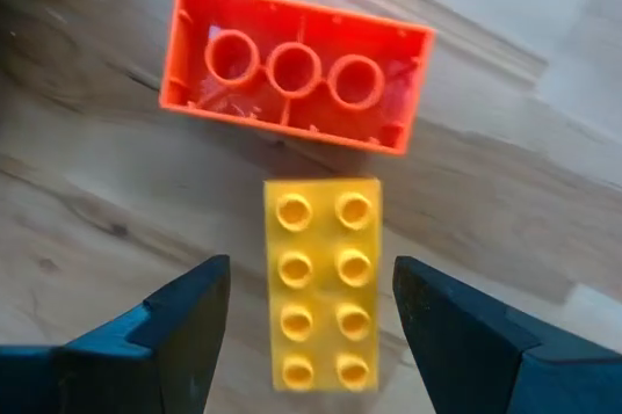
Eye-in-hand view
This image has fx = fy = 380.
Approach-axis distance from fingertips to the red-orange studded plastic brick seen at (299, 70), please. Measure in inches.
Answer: 0.3
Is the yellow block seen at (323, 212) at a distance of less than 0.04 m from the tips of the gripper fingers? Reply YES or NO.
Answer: YES
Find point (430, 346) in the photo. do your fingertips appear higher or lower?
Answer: higher
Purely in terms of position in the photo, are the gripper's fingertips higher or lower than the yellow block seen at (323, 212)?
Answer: lower
